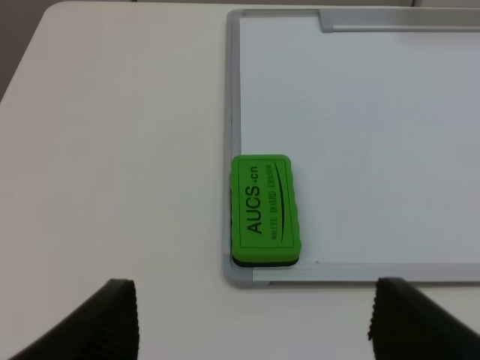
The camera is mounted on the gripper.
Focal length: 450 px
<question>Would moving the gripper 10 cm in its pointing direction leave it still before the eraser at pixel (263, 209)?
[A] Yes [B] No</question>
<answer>[A] Yes</answer>
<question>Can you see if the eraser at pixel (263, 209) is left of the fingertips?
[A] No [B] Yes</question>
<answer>[A] No</answer>
